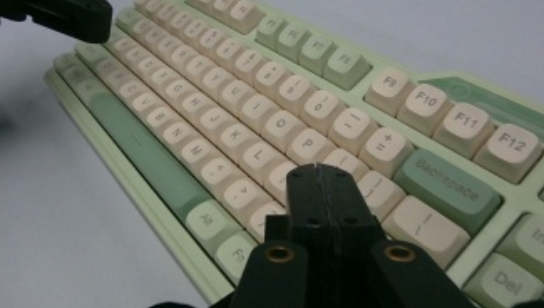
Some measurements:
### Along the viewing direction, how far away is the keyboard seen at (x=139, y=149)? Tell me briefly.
Roughly 193 millimetres.

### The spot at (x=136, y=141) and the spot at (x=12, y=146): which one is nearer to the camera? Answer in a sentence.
The spot at (x=136, y=141) sits closer.

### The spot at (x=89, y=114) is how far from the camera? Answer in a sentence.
I'd estimate 231 millimetres.

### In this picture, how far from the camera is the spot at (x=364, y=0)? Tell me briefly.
About 270 millimetres from the camera.

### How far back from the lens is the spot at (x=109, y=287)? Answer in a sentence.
I'd estimate 182 millimetres.

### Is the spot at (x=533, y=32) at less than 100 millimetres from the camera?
no

